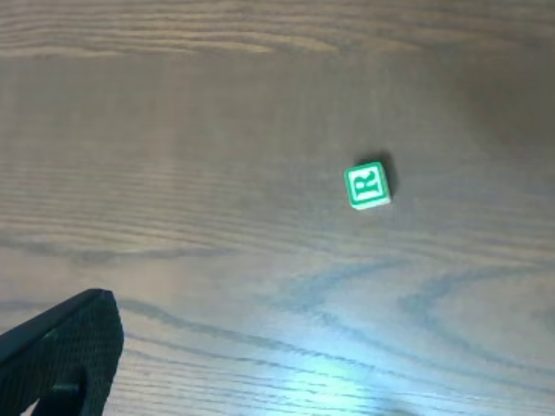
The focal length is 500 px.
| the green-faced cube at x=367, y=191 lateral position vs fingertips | 1.9 cm right |
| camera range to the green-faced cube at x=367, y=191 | 38.6 cm |
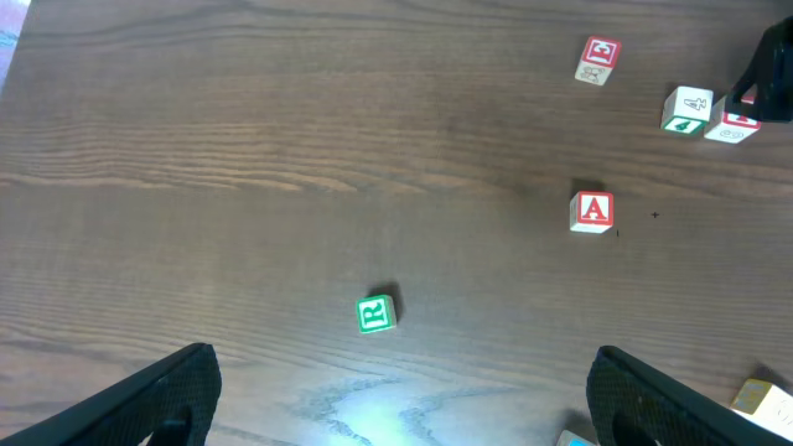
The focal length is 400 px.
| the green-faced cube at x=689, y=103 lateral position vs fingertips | 26.1 cm right |
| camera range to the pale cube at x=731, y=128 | 35.3 cm |
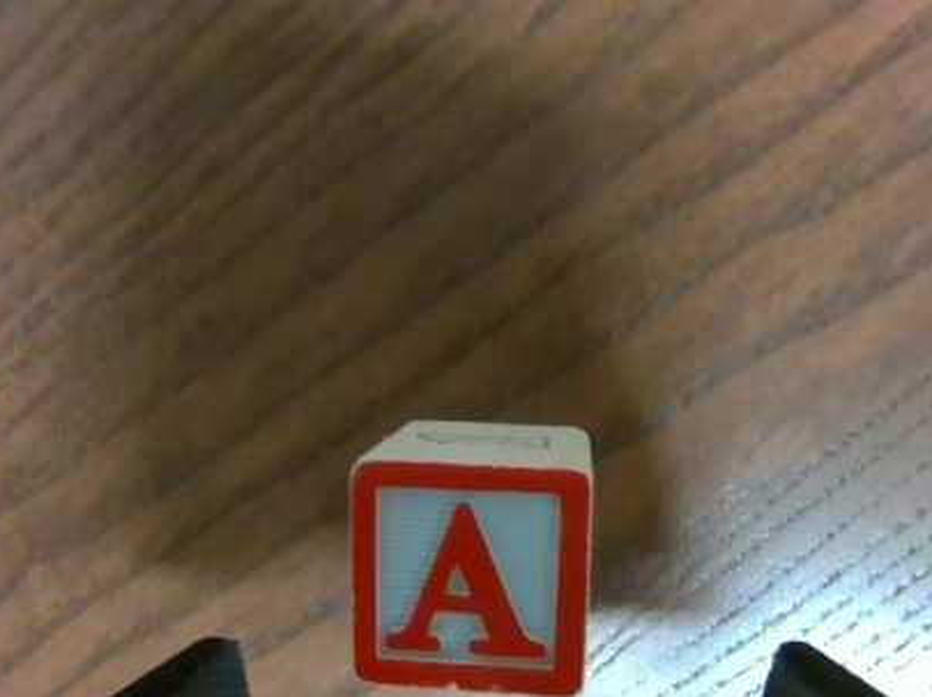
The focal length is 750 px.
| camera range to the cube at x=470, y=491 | 9.0 cm |
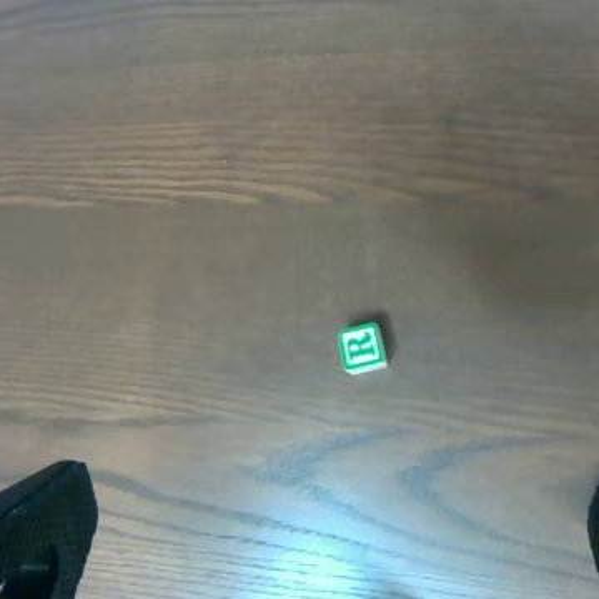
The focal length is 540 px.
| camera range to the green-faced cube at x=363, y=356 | 38.6 cm |
